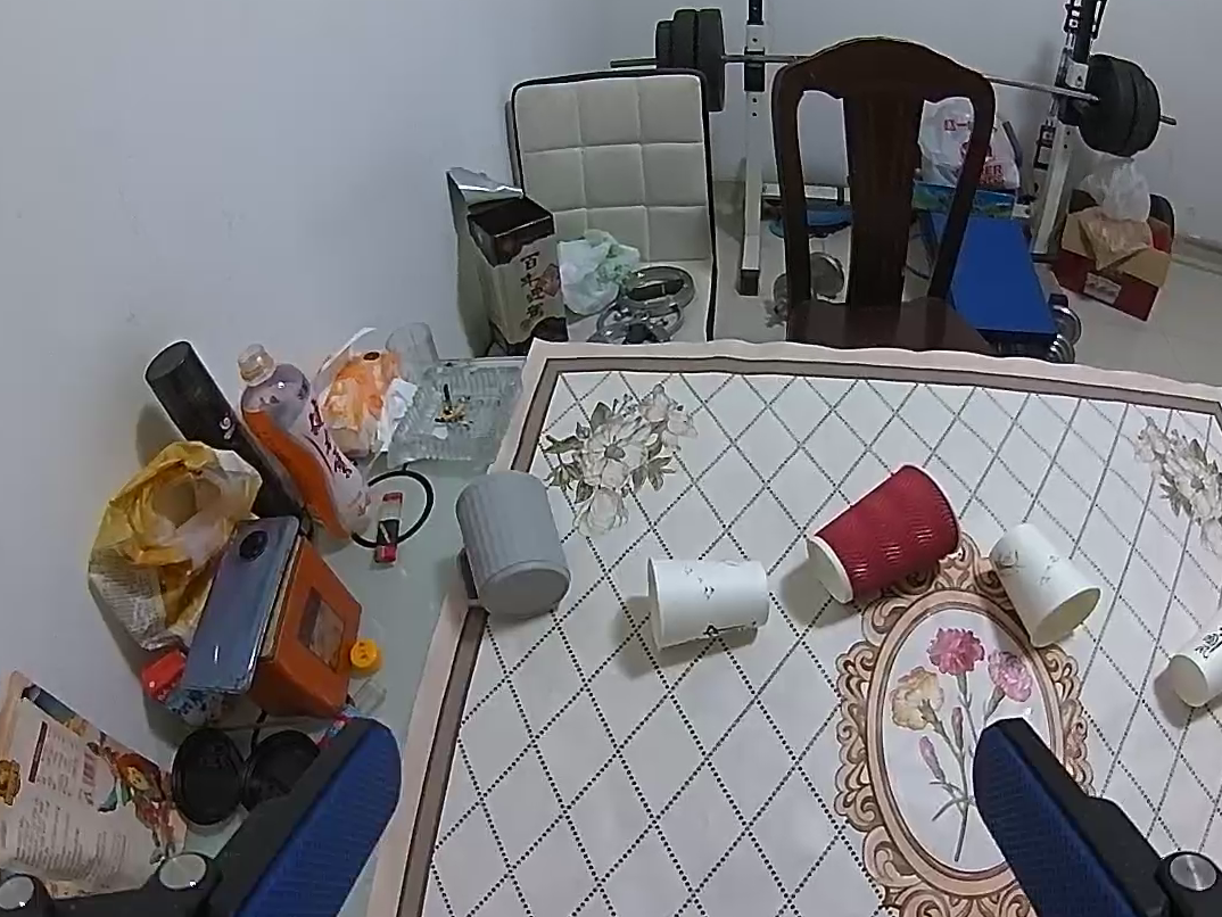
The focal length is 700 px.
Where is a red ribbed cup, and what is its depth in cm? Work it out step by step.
Location: (901, 529)
Endpoints: (856, 502), (911, 575)
Apparent span = sqrt((911 - 856)^2 + (575 - 502)^2) = 91 px
Real span ≈ 7.4 cm
Depth = focal length * real span / apparent span = 700 * 7.4 / 91 = 56.9 cm
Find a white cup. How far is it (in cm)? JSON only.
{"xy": [1053, 596], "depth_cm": 49.9}
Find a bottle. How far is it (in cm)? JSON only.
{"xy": [281, 416], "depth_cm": 52.5}
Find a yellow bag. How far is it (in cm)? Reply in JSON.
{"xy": [167, 523], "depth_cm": 47.2}
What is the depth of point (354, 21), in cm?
66.7
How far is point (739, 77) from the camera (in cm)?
187.5
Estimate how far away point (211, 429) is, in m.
0.506
